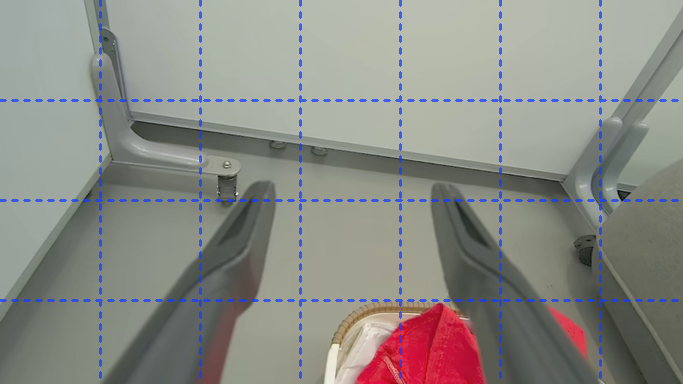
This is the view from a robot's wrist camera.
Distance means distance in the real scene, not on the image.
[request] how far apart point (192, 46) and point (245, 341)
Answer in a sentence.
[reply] Measured in 3D, the distance from point (192, 46) to point (245, 341) is 48.3 cm.
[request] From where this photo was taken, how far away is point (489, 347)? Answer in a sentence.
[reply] Point (489, 347) lies at roughly 7.2 cm from the camera.
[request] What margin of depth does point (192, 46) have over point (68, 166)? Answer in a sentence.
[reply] Point (192, 46) is farther from the camera than point (68, 166) by 12.9 cm.
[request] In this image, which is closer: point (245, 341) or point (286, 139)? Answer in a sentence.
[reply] Point (245, 341) and point (286, 139) differ in depth, and the closer of them is point (245, 341).
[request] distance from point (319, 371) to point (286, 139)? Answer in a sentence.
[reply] The 3D distance between point (319, 371) and point (286, 139) comes to 43.8 cm.
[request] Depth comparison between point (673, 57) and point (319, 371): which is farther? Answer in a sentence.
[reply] Between point (673, 57) and point (319, 371), the object deeper in the scene is point (673, 57).
